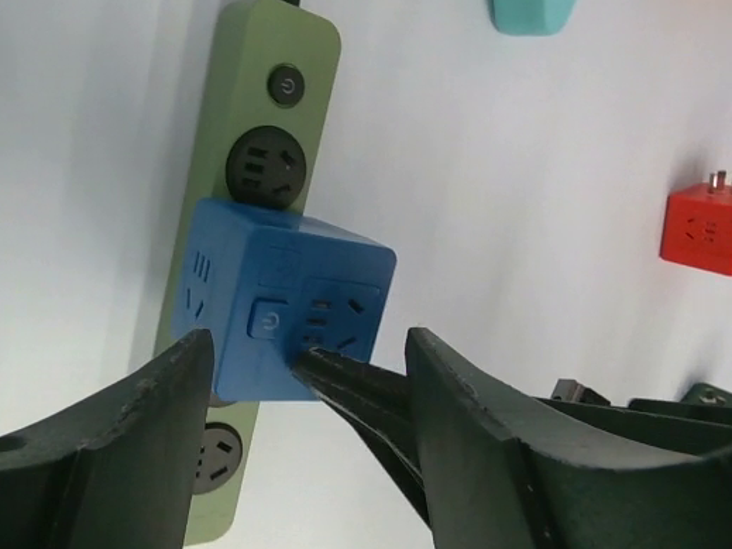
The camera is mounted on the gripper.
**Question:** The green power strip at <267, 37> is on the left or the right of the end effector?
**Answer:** From what I can see, left.

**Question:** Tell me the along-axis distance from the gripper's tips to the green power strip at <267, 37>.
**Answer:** 12.0 cm along the approach axis.

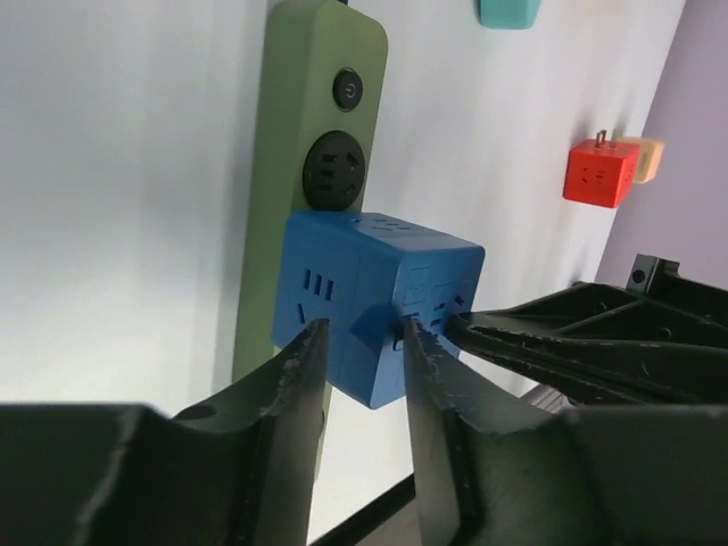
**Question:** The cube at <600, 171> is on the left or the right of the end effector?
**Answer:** From what I can see, right.

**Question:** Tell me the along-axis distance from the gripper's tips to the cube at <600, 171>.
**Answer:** 30.5 cm along the approach axis.

